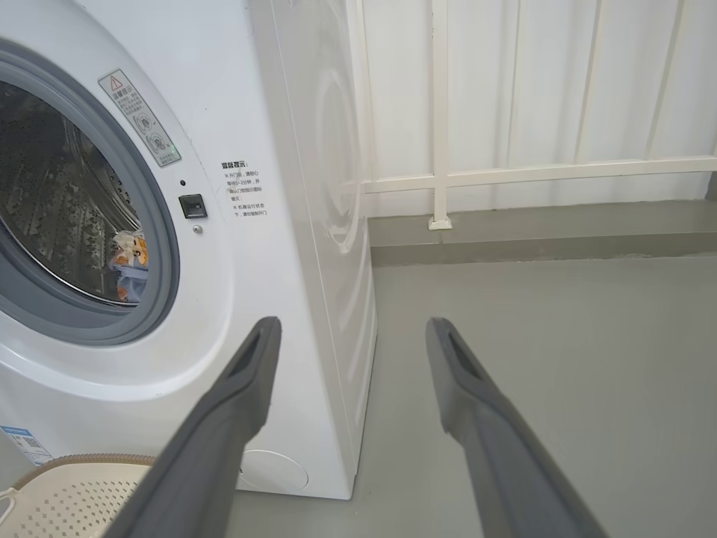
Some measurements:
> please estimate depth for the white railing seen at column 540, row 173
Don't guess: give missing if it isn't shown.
104.9 cm
